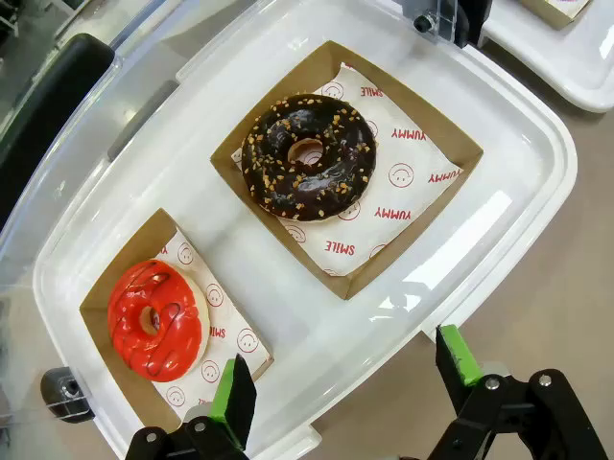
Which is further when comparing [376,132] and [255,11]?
[255,11]

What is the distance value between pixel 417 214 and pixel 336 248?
0.200 feet

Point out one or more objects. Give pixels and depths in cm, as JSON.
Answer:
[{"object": "chocolate nut donut", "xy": [307, 155], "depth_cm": 23.5}, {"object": "red donut", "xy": [155, 318], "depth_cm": 24.4}]

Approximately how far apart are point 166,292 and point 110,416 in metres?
0.15

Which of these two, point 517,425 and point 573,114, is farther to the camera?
point 573,114

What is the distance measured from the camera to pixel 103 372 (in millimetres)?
265

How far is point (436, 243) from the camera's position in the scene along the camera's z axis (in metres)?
0.23

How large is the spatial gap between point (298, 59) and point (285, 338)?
0.731 feet

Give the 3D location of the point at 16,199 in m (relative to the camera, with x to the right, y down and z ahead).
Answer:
(-0.089, -0.011, 0.080)

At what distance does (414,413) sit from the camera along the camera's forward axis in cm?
21.9

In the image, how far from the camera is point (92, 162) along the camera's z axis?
0.29m

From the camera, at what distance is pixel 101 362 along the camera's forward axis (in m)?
0.27

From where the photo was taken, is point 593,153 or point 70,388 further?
point 70,388

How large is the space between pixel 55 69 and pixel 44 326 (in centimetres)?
36.5

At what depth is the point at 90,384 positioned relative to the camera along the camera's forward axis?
259 millimetres

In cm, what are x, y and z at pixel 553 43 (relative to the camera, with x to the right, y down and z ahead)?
(21.4, -16.5, 21.2)

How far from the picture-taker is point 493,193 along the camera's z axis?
0.22 m

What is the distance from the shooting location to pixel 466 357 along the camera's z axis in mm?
101
